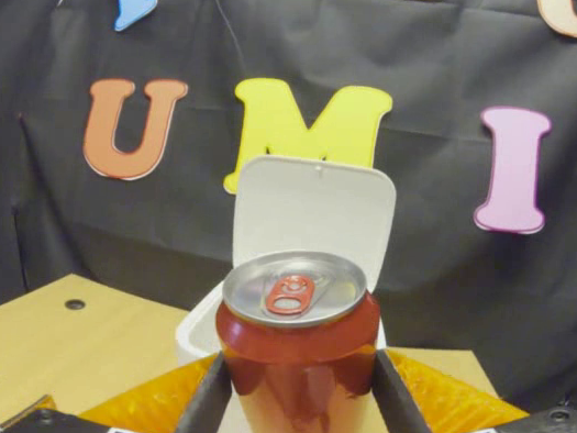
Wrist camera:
Work out how far the spot at pixel (322,169) is from the camera's viewpoint. [metres] It's roughly 0.398 metres from the lens.
Checking: how far is the red can at pixel (299,365) from my camera right now (metres)? About 0.106 metres.
For the spot at pixel (101,88) and the spot at pixel (481,109), how much farther from the camera is the first (metres)? The spot at pixel (101,88) is farther by 0.193 metres.
Which is at a greater distance from the camera, the spot at pixel (496,319) or the spot at pixel (173,62)? The spot at pixel (173,62) lies farther out.
Give an estimate of the distance between the red can at pixel (299,365) and the spot at pixel (402,323). [metres] About 0.717 metres.
Determine whether the spot at pixel (210,90) is located at a distance greater than 1 metre from the camera. Return a boolean. false
